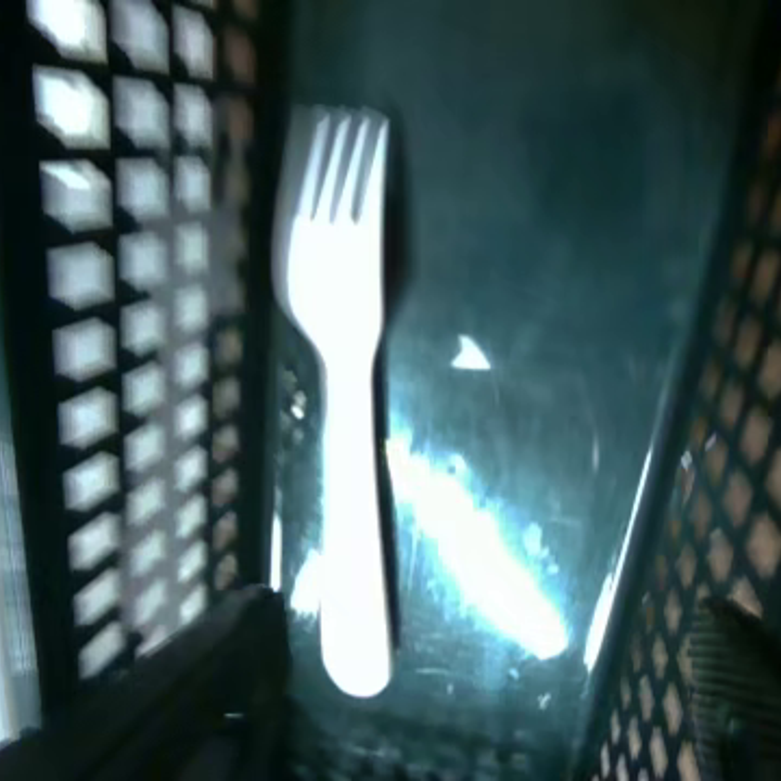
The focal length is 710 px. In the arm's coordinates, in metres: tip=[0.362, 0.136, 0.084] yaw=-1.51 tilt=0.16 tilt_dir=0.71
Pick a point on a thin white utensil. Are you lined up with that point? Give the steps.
Thin white utensil: pixel (328, 231)
Spot straight below the gripper: (520, 422)
Error right in the picture: about -0.045 m
Error up in the picture: about 0.047 m
Picture right, in the arm's axes = (cos(yaw), sin(yaw)) = (cos(-1.51), sin(-1.51)) = (0.061, -0.998)
Picture up, in the arm's axes = (-sin(yaw), cos(yaw)) = (0.998, 0.061)
Move = error right * picture right + error up * picture up = -0.045 * (0.061, -0.998) + 0.047 * (0.998, 0.061) = (0.044, 0.048) m
New position = tip + move = (0.362, 0.136) + (0.044, 0.048) = (0.406, 0.184) m
Length of the move = sqrt(0.044^2 + 0.048^2) = 0.065 m
Lined up (within 0.02 m)? 0.065 >= 0.02, so no
